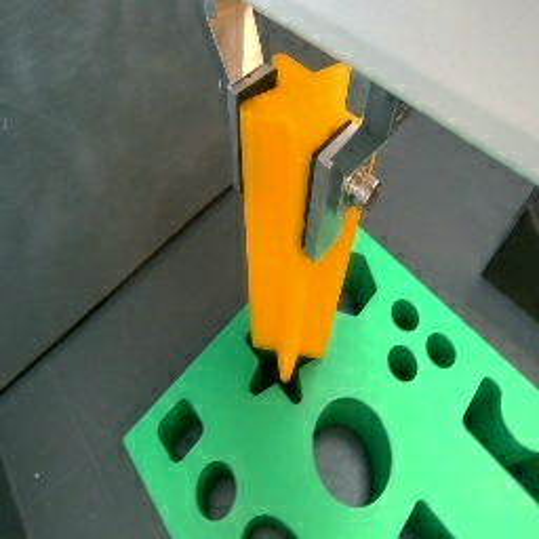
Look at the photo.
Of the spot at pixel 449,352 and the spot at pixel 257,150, the spot at pixel 257,150 is higher.
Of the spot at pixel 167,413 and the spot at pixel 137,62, the spot at pixel 137,62 is higher.
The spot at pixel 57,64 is 0.127 m above the work surface.
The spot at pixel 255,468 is 0.049 m above the work surface.
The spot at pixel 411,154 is 0.000 m above the work surface.
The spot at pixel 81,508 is 0.000 m above the work surface.
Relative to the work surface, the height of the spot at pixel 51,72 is 0.125 m.
